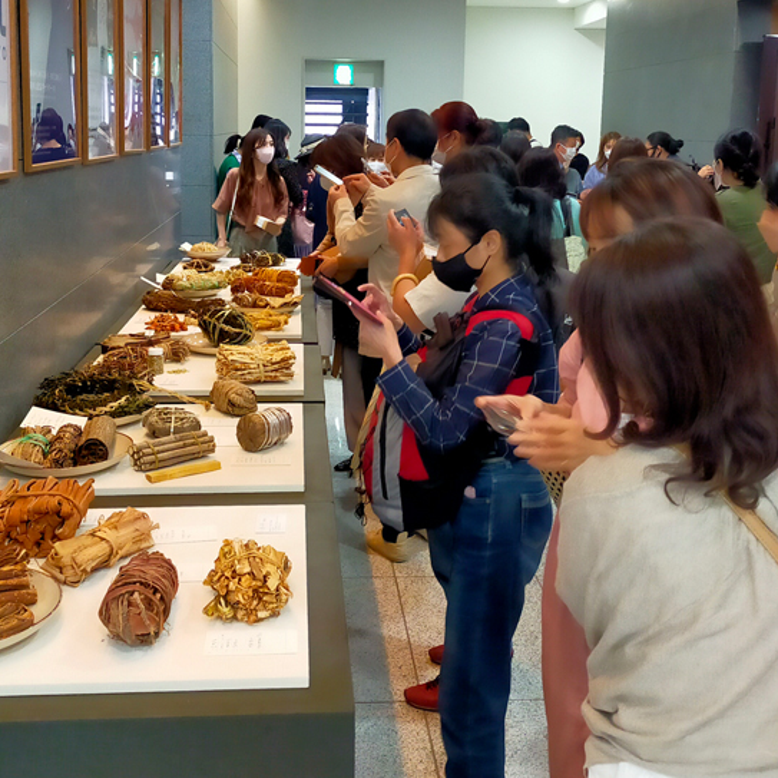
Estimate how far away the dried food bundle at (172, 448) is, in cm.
207.8
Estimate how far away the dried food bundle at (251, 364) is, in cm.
280.1
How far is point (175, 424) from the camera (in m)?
2.158
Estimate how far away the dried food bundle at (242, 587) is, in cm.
150.2
